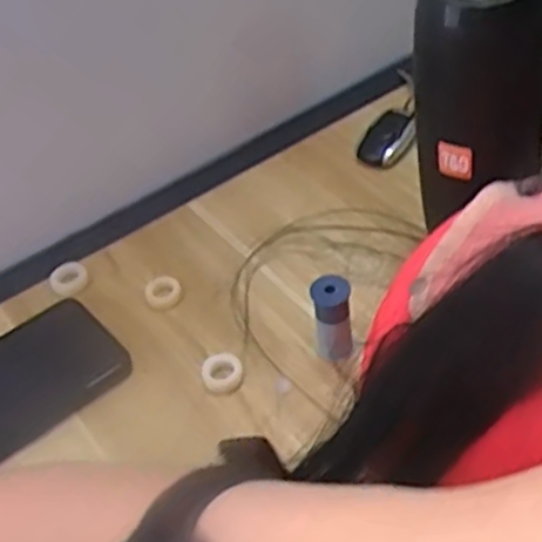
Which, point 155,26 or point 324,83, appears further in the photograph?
point 324,83

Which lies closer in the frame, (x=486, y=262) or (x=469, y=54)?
(x=486, y=262)

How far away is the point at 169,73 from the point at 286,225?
0.133 m

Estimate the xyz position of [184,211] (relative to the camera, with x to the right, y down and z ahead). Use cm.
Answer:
(-5.9, -4.1, 55.8)

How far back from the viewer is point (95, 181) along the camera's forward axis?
0.517 metres

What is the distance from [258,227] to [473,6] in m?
0.214

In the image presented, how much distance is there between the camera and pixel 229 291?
50.4cm

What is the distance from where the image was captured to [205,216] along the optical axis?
0.548 metres

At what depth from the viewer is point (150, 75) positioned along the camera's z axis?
453 mm

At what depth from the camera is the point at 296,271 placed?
51.9cm

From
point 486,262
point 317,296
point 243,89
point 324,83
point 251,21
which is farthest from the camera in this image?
point 324,83

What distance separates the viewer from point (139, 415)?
451mm

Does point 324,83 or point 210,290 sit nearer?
point 210,290

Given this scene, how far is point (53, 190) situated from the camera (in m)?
0.490

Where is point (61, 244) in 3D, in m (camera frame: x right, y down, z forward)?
(-0.145, -0.018, 0.565)

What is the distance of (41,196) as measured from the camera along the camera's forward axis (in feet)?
1.596

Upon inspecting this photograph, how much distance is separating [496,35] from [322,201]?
0.641 feet

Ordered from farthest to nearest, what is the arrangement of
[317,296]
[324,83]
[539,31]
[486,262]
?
[324,83] → [317,296] → [539,31] → [486,262]

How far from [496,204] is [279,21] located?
0.766ft

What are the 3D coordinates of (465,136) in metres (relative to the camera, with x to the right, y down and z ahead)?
(0.103, -0.071, 0.421)

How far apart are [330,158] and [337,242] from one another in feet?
0.271

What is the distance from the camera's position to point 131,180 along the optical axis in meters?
0.549
